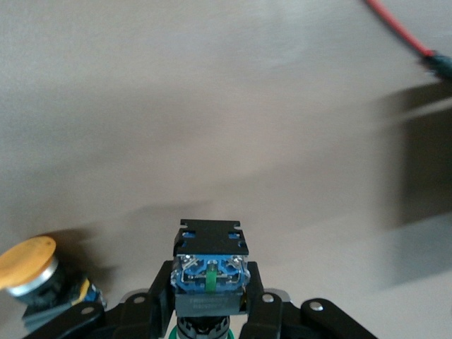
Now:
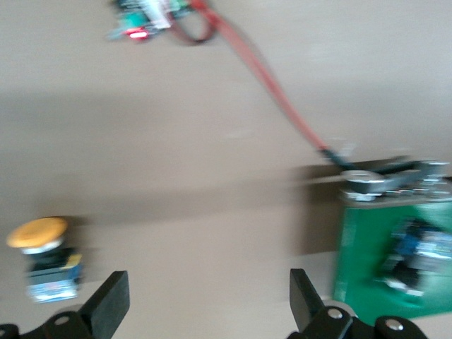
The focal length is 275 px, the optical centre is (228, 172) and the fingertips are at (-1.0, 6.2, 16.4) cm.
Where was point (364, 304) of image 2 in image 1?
out of view
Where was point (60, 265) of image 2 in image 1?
[62, 302]
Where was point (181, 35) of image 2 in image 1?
out of view
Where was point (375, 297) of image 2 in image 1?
out of view
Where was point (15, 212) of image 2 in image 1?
out of view
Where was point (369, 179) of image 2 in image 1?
out of view
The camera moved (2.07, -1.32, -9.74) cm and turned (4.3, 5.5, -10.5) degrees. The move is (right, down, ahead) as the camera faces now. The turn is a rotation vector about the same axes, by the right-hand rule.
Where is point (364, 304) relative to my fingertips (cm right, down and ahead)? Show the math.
Same point in image 1: out of view, so can't triangulate
Estimated depth ~ 28.5 cm
Right of the camera ~ 14.3 cm
Down from the camera ~ 13.9 cm
Offset = (right, down, depth) - fingertips = (14.3, 13.9, 28.5) - (-1.0, 6.2, 16.4) = (15.3, 7.7, 12.1) cm
Between the fingers? no
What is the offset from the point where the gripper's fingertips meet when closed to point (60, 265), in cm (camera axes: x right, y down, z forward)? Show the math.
Same point in image 1: (62, 302)
Lens distortion: small
Corrected for the turn = (62, 302) rotated by (-4.3, -5.5, 10.5) degrees = (-9, 300)
Shift in x = -9 - 60 = -69 px
Pixels from centre = -9 - 228 = -237 px
Depth = (focal length * move right - pixels from centre * move ahead) / shift = (275 * 2.07 - (-237) * (-9.74)) / (-69) = (569.25 - 2308.38) / (-69) = -1739.13 / (-69) = 25.2 cm
Right of the camera ~ -15.6 cm
Down from the camera ~ 8.6 cm
Offset = (right, down, depth) - fingertips = (-15.6, 8.6, 25.2) - (-1.0, 6.2, 16.4) = (-14.6, 2.4, 8.8) cm
Between the fingers? no
